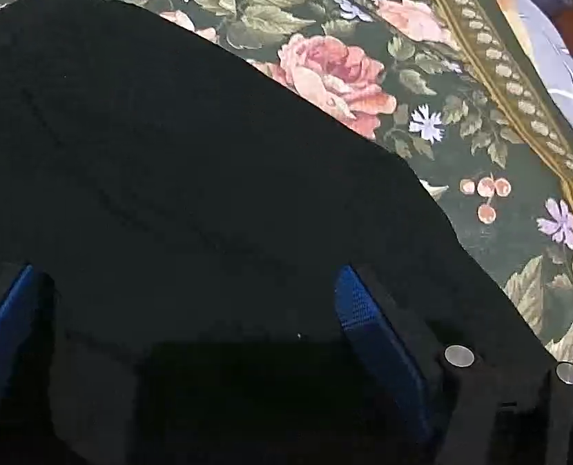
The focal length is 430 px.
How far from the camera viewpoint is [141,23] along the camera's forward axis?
5.42 inches

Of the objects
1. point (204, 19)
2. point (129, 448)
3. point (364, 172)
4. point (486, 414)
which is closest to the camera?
point (486, 414)

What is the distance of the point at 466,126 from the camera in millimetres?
145

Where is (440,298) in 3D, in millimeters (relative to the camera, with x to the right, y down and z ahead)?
(44, 19, 115)

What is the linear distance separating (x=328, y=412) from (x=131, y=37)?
0.446ft

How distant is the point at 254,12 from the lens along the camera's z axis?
0.163m

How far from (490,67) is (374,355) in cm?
20.3

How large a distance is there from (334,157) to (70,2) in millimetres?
119

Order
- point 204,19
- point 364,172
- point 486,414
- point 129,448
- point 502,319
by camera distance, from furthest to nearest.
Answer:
point 204,19, point 364,172, point 502,319, point 129,448, point 486,414

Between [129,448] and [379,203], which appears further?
[379,203]

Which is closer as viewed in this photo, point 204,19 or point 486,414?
point 486,414

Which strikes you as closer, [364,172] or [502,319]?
[502,319]

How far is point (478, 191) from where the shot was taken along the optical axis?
132 millimetres

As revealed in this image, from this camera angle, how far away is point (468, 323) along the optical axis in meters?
0.110

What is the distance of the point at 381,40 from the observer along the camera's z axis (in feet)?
0.538

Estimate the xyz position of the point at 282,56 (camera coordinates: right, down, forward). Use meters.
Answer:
(0.000, -0.067, 0.156)

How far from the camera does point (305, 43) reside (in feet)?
0.523

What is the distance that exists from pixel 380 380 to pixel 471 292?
45 mm

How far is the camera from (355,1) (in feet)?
0.785

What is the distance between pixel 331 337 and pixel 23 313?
0.075m

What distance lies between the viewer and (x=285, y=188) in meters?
0.123

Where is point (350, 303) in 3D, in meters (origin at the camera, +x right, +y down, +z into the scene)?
(0.016, 0.018, 0.105)

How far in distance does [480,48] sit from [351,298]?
0.694ft
